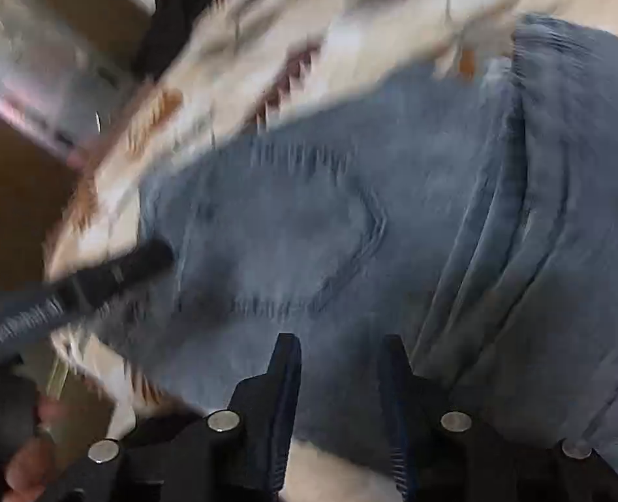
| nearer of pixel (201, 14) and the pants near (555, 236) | The pants near (555, 236). |
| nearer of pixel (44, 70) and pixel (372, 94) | Pixel (372, 94). |
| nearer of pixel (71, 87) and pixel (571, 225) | Pixel (571, 225). |
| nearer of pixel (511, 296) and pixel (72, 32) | Pixel (511, 296). |
